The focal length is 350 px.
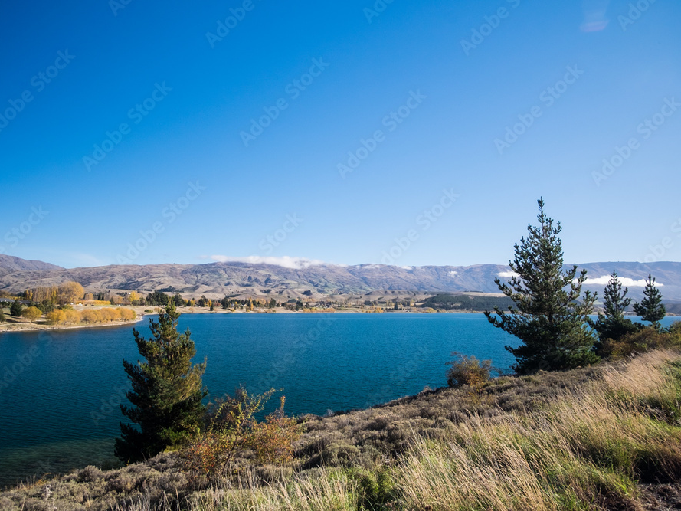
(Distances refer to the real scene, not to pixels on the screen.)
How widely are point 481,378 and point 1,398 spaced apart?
42193 mm

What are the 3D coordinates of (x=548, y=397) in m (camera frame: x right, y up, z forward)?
(6.90, -4.73, 11.89)

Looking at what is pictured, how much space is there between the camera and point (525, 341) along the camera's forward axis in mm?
24604

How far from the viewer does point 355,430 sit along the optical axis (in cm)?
1395

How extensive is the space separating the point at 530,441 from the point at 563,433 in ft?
2.02

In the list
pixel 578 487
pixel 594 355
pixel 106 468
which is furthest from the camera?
pixel 594 355

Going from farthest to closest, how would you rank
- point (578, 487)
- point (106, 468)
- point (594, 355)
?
point (594, 355) → point (106, 468) → point (578, 487)

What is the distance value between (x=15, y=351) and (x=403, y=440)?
73160 mm

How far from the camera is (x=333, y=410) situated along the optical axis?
27.2 m

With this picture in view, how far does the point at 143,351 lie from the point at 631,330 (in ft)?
130

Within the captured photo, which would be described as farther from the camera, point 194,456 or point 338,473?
point 194,456

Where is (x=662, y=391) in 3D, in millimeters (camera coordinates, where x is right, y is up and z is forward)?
(6549, -2790, 7368)

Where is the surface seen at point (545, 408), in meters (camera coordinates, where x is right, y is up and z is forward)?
(5.26, -3.96, 9.20)

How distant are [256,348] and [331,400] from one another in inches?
1344

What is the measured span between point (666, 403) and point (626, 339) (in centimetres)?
2614

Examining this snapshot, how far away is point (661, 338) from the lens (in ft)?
74.3

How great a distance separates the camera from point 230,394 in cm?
3122

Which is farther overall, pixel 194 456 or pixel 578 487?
pixel 194 456

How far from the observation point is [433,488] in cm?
449

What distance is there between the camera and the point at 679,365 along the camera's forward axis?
12.5 meters

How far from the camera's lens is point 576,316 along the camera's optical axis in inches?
940

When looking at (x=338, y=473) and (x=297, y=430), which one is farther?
(x=297, y=430)

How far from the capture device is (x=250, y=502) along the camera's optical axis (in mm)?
5442
